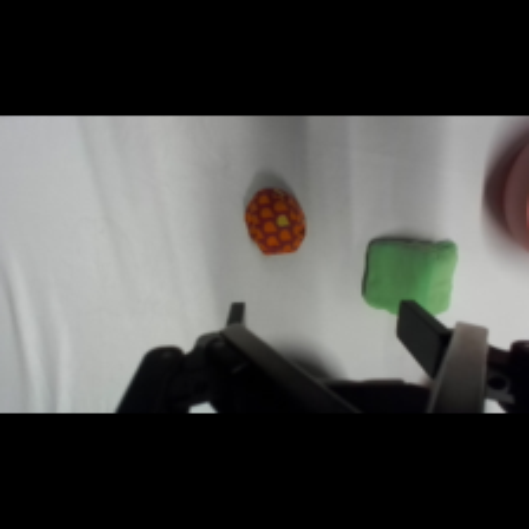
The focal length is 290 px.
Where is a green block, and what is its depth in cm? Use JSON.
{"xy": [397, 270], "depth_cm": 31.0}
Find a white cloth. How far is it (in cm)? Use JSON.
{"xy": [121, 239], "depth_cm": 33.0}
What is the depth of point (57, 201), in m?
0.318
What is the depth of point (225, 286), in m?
0.347
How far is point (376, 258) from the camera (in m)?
0.323
